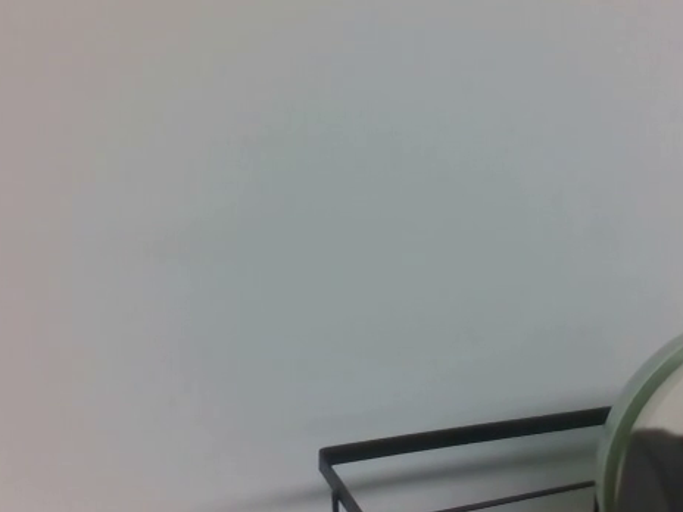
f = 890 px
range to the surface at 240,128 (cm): 50.4
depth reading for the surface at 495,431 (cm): 52.9
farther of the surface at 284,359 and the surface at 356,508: surface at 284,359
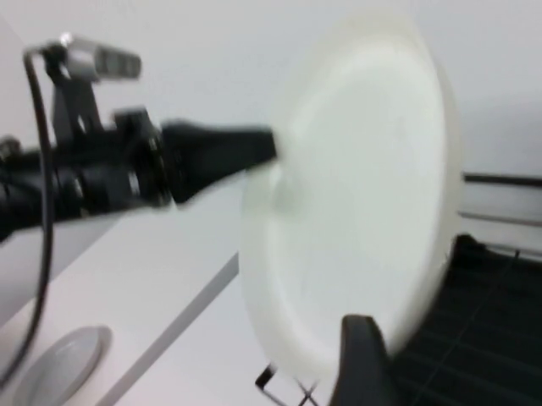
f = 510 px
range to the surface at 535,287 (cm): 47.0
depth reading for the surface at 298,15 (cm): 64.1
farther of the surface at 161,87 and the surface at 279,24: surface at 161,87
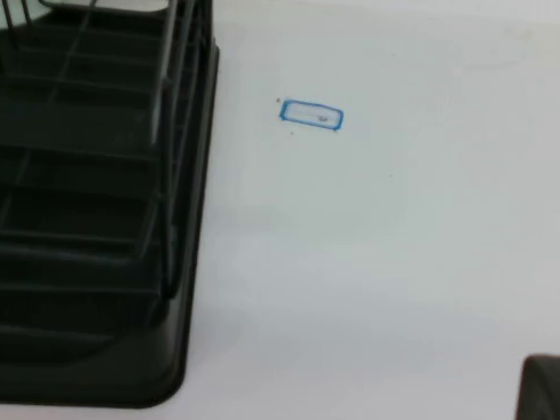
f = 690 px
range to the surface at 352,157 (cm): 40.0
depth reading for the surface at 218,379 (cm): 26.5
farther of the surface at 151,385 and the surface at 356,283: surface at 356,283
